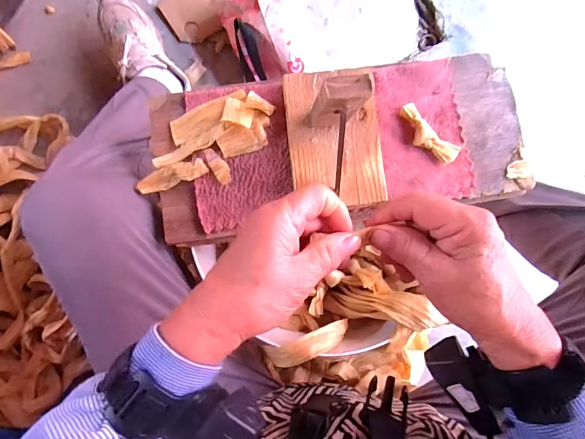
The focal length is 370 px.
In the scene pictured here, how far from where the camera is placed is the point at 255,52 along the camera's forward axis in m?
0.607

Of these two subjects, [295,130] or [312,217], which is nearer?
[312,217]

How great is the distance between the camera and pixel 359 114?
373mm

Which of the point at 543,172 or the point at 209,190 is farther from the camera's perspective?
the point at 543,172

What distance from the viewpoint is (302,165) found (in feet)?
1.200

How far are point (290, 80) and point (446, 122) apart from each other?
0.550ft

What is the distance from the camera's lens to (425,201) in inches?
9.82

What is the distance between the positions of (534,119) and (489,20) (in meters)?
0.223

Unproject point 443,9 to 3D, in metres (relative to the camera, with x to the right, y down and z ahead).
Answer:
(0.299, -0.416, 0.735)

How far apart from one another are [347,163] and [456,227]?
5.91 inches

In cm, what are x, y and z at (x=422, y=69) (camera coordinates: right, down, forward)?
(13.7, -15.9, 39.1)

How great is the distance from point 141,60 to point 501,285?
0.595m

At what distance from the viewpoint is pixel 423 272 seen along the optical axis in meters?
0.247

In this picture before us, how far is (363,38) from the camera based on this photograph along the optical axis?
74.8 cm

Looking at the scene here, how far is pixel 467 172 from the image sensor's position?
0.381 metres

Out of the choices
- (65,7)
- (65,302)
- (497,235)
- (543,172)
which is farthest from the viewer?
(543,172)

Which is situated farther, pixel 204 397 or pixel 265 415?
pixel 265 415

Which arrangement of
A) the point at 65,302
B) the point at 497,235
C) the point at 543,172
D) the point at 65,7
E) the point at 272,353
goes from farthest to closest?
1. the point at 543,172
2. the point at 65,7
3. the point at 272,353
4. the point at 65,302
5. the point at 497,235

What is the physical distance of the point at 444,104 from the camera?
387 mm

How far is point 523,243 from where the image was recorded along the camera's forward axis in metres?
0.486

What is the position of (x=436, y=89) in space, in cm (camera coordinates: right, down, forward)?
(15.2, -13.7, 39.0)

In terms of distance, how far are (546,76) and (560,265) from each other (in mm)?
493

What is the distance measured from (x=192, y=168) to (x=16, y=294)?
469mm
